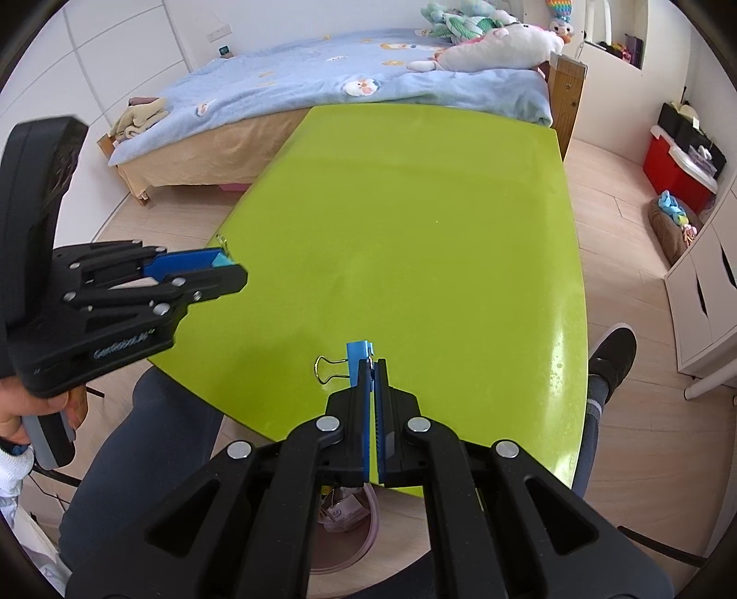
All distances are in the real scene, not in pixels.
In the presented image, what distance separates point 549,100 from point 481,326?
491mm

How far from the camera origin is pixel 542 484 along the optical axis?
50mm

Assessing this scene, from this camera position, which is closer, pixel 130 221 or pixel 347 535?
pixel 347 535

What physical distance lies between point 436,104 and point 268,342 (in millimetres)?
522

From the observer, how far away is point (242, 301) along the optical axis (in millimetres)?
269

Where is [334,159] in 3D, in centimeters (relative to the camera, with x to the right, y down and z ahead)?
(-4.9, -20.5, 37.9)

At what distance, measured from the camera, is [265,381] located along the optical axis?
223mm

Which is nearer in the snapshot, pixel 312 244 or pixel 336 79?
pixel 312 244

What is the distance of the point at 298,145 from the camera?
42.3 cm

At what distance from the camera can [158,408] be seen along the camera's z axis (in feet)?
0.912

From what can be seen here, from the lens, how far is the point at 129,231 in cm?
113.9

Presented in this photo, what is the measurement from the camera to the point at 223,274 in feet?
0.483

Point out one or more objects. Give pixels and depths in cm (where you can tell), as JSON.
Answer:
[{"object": "light blue blanket", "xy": [323, 79], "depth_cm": 54.3}, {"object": "tabletop", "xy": [415, 221], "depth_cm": 29.2}, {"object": "black shoe", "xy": [611, 355]}, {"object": "pink round bin", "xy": [350, 521], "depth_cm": 40.4}, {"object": "silver wire handle", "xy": [316, 369]}]

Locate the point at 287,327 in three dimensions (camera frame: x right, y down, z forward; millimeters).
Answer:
(-73, 26, 246)

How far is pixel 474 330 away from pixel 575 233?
0.199 m

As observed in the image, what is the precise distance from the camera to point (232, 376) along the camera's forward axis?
0.227 metres

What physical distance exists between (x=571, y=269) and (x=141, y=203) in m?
1.931

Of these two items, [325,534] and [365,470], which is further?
[325,534]
